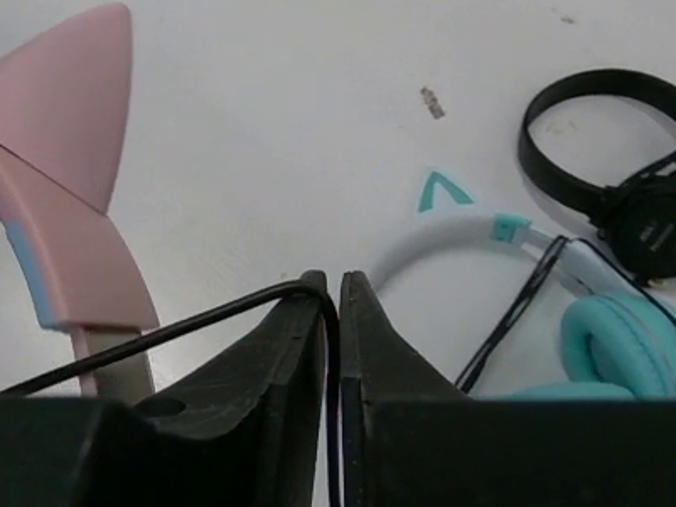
how far pixel <449, 268> from the pink headband at <41, 231>
Use a full sentence. Answer 'NOT_FOUND' if you can't see it. -> Going straight from pixel <449, 268> to the pink headband at <41, 231> covers 34.7 centimetres.
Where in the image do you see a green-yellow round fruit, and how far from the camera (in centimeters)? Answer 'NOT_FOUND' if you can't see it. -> NOT_FOUND
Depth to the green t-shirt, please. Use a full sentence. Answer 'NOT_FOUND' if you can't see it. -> NOT_FOUND
